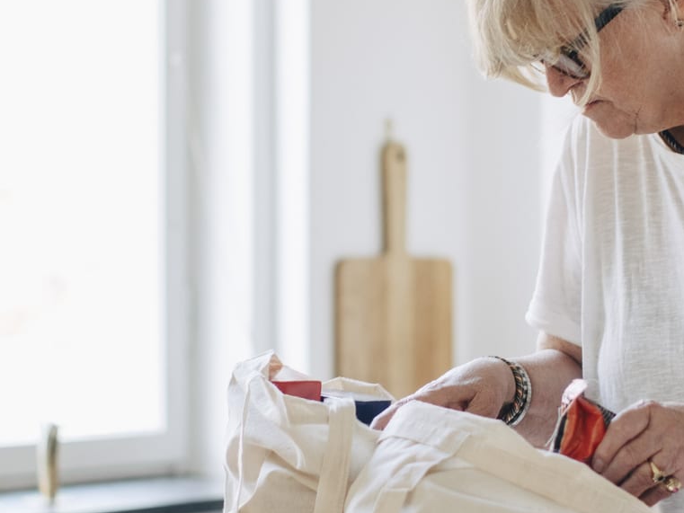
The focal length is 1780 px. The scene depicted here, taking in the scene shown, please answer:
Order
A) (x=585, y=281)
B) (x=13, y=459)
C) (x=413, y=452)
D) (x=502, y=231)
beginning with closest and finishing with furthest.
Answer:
(x=413, y=452), (x=585, y=281), (x=13, y=459), (x=502, y=231)

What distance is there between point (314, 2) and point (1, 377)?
0.85m

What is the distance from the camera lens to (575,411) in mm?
1409

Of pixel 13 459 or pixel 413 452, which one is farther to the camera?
pixel 13 459

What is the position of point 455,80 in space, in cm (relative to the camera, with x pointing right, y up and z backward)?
(22, 35, -352)

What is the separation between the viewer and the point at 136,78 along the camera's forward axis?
10.5 feet

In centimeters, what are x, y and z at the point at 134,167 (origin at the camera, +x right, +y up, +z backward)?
(-37, 16, -321)

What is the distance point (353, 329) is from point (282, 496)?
6.02 ft

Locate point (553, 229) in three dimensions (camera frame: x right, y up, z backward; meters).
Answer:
(0.22, 0.03, -1.89)

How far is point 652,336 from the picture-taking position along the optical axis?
67.5 inches

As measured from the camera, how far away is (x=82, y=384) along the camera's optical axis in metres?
3.12

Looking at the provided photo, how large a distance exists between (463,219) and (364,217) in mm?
302

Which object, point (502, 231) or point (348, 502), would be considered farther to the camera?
point (502, 231)

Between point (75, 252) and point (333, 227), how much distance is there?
0.46 meters

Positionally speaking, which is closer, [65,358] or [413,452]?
[413,452]

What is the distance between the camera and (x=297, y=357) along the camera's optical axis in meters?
3.16

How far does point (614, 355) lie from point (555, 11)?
36 centimetres

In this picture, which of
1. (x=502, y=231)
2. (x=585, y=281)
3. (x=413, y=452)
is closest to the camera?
(x=413, y=452)

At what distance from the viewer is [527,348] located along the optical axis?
3507 mm

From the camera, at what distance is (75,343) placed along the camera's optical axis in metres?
3.11

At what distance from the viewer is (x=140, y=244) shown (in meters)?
3.21

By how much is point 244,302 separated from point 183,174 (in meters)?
0.26

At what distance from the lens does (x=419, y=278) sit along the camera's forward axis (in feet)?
11.0
